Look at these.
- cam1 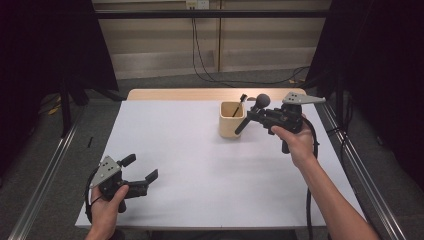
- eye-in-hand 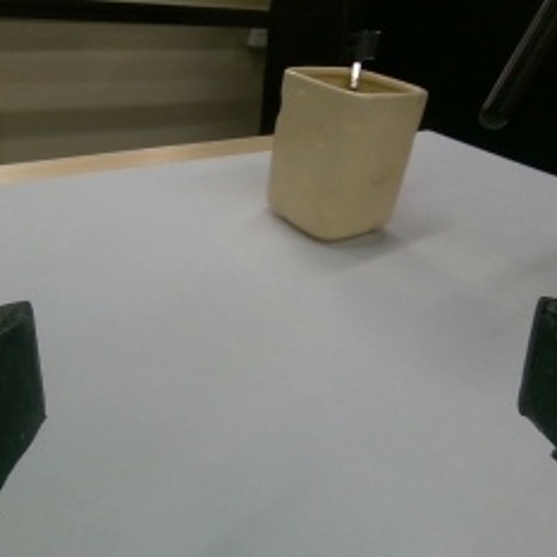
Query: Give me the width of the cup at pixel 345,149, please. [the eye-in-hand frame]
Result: 97 mm
